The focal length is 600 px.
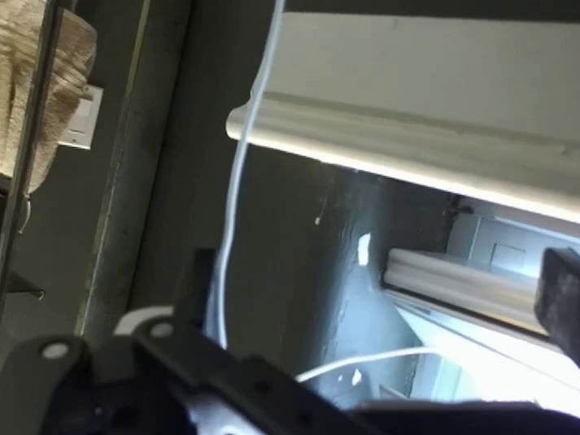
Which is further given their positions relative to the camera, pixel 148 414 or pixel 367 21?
pixel 367 21

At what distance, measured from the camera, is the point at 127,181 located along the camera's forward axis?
308 millimetres

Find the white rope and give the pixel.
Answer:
(236, 179)

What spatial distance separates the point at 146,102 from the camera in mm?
302

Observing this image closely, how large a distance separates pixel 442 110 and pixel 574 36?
4.4 cm

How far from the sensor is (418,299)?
0.264 m

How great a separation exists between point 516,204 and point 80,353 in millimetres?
132

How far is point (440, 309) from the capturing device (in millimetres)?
255

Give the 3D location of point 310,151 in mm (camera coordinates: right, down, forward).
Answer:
(8, -26, 233)

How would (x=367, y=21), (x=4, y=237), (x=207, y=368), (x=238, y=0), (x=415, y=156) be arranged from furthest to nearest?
(x=4, y=237) → (x=238, y=0) → (x=367, y=21) → (x=415, y=156) → (x=207, y=368)

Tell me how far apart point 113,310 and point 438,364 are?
0.171 meters

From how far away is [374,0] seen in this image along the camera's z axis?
0.232 m

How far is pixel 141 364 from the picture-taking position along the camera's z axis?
0.365 ft

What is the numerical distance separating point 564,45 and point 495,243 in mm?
121

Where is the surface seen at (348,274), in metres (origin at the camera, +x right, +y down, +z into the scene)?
(0.025, 0.024, 0.253)

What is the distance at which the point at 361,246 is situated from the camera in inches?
9.99

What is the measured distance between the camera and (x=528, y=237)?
27.6cm

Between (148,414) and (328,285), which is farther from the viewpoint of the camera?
(328,285)
